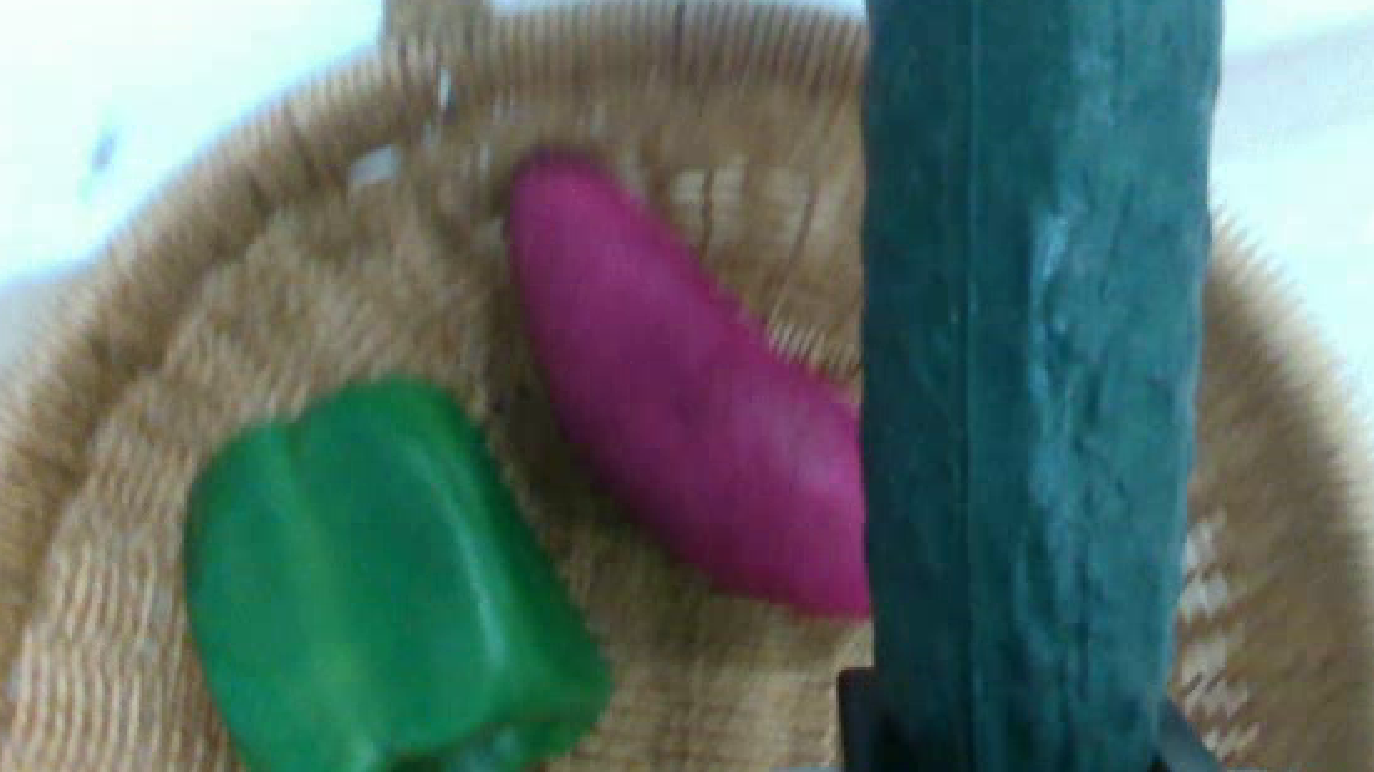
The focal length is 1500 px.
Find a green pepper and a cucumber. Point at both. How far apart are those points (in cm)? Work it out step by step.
Green pepper: pixel (397, 651), depth ≈ 26.5 cm
Cucumber: pixel (1044, 16), depth ≈ 12.2 cm
Gap across the image ≈ 10.9 cm
Depth gap = 26.5 − 12.2 = 14.3 cm
Straight-line distance = √(gap across the image² + depth gap²) = √(10.9² + 14.3²) = 18.0 cm
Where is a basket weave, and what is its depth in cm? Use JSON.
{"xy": [327, 252], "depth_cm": 30.5}
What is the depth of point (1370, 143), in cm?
33.5
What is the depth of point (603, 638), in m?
0.325
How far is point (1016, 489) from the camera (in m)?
0.133
